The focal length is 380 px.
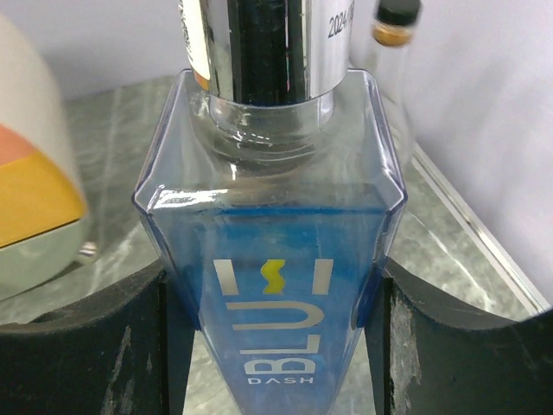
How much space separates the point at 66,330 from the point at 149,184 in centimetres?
3.4

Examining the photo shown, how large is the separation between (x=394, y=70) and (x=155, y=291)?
0.235m

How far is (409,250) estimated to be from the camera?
0.415 metres

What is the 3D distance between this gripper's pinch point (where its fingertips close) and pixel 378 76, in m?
0.182

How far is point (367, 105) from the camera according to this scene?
9.6 centimetres

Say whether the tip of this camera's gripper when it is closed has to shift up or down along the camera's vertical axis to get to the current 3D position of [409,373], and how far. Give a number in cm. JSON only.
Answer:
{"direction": "down", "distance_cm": 2.1}

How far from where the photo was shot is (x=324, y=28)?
7.2 centimetres

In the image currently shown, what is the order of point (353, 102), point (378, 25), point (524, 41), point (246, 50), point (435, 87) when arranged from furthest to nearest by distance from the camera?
point (435, 87), point (524, 41), point (378, 25), point (353, 102), point (246, 50)

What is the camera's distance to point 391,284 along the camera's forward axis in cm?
10.2

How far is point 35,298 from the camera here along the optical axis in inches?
15.64

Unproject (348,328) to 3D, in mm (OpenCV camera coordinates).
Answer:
(24, 41, 124)

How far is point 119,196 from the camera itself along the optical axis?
0.464 meters

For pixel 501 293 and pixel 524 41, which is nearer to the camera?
pixel 524 41

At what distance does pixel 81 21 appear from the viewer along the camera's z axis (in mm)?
488

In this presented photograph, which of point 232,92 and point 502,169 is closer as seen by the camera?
point 232,92

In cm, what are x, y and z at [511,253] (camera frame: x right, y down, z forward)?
(29.0, 5.7, 44.3)

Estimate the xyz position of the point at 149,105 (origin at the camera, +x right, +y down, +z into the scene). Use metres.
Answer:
(-0.184, -0.148, 0.551)

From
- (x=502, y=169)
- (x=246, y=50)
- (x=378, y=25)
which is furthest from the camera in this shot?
(x=502, y=169)

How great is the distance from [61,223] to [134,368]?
28.8 centimetres

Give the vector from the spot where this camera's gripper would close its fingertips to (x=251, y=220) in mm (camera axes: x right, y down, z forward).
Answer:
(-9, -15, -64)

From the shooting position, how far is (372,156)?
8.7 cm

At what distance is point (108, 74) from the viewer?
55.5 centimetres

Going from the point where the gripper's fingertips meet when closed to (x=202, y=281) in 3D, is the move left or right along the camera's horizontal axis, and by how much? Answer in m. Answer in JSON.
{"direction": "left", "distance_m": 0.023}

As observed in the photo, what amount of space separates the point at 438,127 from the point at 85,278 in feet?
1.537

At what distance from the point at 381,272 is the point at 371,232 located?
0.022 meters

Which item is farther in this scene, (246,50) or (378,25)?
(378,25)

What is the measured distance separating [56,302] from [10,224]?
122 millimetres
